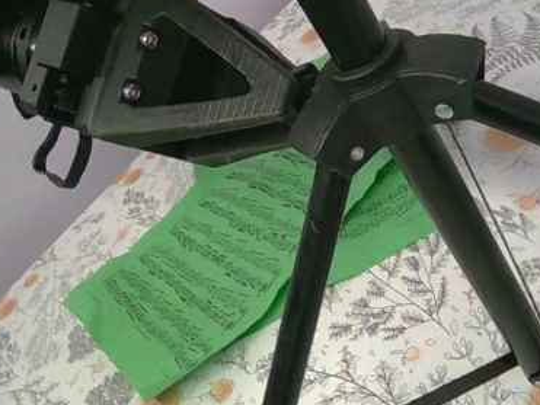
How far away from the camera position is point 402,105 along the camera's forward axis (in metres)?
0.196

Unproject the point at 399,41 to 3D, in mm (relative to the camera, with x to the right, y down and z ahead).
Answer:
(42, -52, 196)

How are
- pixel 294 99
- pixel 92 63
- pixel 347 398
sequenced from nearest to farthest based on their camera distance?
pixel 294 99 → pixel 92 63 → pixel 347 398

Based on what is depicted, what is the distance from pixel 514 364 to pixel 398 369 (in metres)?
0.072

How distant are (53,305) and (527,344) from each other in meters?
0.517

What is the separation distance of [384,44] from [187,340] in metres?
0.365

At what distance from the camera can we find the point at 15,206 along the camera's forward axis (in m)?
0.789

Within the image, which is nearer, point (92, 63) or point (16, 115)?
point (92, 63)

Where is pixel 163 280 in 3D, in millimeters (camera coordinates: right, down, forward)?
(-96, 70, 578)

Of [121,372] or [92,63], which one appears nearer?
[92,63]

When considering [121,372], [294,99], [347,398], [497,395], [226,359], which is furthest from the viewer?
[121,372]

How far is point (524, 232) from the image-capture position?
405 mm

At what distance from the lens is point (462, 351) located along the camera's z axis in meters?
0.374

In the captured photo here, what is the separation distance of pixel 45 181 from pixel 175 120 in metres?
0.625

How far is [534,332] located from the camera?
284mm

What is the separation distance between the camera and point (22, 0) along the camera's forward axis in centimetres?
28.8

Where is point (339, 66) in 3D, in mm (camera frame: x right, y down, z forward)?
(23, -44, 199)

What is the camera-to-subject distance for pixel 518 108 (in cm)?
18.2

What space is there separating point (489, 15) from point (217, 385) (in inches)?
16.71

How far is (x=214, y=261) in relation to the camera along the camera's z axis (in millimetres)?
564

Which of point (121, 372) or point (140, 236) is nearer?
point (121, 372)

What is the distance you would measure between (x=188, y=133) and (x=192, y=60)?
0.032m

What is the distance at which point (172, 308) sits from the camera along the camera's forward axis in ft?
1.799
